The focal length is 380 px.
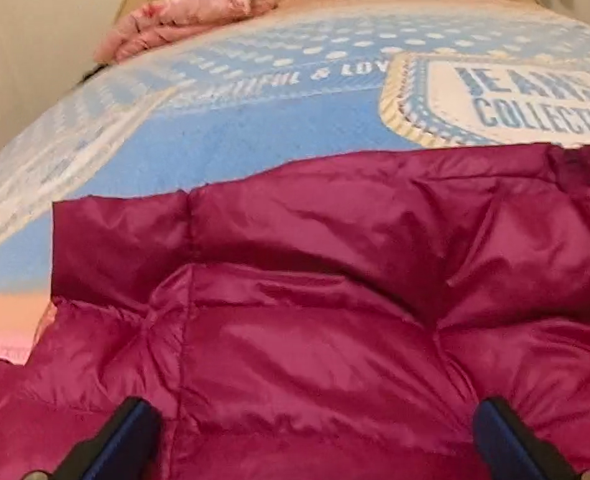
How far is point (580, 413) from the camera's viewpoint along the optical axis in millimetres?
91

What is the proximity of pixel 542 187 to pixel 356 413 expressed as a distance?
12.3 cm

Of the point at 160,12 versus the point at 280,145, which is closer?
the point at 280,145

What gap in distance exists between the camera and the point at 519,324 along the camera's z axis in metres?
0.122

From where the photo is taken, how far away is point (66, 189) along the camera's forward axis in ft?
1.123

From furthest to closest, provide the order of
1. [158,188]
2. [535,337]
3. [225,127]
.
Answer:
[225,127] → [158,188] → [535,337]

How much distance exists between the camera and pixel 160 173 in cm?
30.3

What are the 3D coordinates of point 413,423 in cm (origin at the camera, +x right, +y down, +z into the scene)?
(3.5, 5.4, 10.0)

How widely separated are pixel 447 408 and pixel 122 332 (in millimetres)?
125

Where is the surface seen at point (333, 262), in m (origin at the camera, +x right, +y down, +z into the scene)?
(0.014, 0.008, 0.135)

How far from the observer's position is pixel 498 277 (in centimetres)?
12.4

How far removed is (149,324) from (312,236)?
72 millimetres

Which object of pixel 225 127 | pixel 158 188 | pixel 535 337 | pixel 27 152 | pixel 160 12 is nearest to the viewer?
pixel 535 337

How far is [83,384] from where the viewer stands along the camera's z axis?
0.119 m

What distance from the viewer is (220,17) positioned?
0.957m

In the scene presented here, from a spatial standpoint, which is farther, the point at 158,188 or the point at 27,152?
the point at 27,152

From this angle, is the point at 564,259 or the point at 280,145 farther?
the point at 280,145

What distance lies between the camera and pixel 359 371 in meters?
0.113

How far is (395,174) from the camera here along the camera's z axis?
0.148 m

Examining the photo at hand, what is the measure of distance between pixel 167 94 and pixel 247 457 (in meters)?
0.512

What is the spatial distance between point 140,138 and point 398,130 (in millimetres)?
269

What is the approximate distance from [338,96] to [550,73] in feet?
0.883

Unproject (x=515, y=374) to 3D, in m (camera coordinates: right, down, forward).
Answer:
(0.075, 0.044, 0.109)
